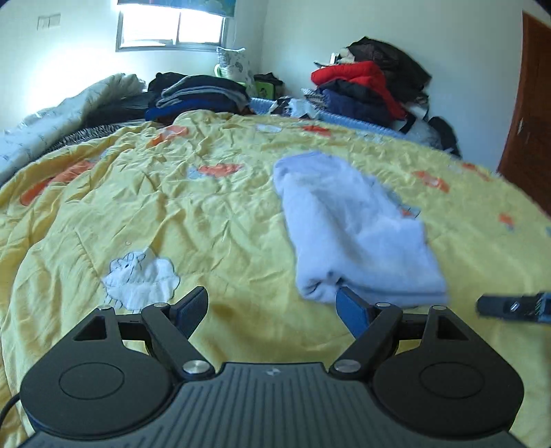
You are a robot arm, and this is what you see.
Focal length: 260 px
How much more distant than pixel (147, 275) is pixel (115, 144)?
Around 28.1 centimetres.
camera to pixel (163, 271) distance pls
Around 19.0 centimetres.
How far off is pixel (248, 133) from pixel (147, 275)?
Around 40.5 centimetres.
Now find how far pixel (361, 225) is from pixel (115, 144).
Around 51.5 centimetres.
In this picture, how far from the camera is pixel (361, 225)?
Around 24.3 centimetres.
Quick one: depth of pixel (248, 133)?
Around 51.0 centimetres.
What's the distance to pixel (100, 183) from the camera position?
Around 32.3 centimetres.
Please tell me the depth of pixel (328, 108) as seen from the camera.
Around 149.8 centimetres.
